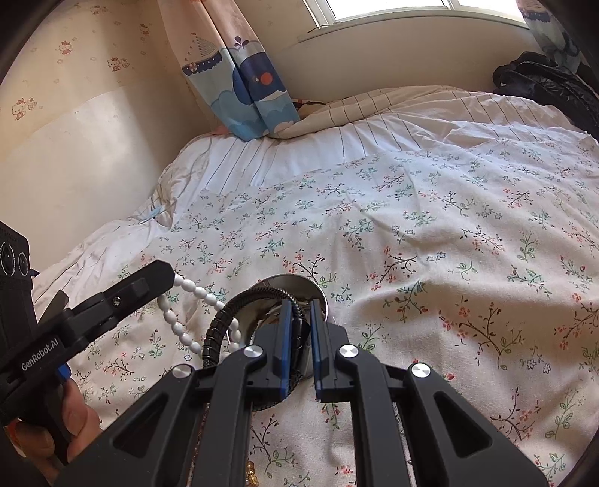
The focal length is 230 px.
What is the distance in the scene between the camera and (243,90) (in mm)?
735

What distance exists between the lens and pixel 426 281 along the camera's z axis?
17.9cm

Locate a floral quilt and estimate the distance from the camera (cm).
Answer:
(431, 244), 21.5 cm

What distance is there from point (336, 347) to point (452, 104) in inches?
29.29

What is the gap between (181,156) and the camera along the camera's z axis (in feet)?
2.473

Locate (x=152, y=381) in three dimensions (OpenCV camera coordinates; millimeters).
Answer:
(-200, 174, 225)

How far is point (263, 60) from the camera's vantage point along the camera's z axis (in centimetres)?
68.1

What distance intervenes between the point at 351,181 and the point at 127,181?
0.845 m

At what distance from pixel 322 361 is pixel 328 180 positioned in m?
0.437

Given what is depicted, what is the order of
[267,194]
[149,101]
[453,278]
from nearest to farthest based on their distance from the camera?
1. [453,278]
2. [267,194]
3. [149,101]

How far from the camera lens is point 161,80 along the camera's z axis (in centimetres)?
77.7

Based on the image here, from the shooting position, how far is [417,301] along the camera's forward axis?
0.593 ft

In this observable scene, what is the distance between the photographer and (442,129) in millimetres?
435

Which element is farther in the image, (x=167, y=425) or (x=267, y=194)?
(x=267, y=194)

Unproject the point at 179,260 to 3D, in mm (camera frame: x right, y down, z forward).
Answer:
(-267, 19, 458)

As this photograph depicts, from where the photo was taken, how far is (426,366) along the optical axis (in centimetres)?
6.6

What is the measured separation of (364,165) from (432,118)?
296mm

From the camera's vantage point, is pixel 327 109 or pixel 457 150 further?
pixel 327 109
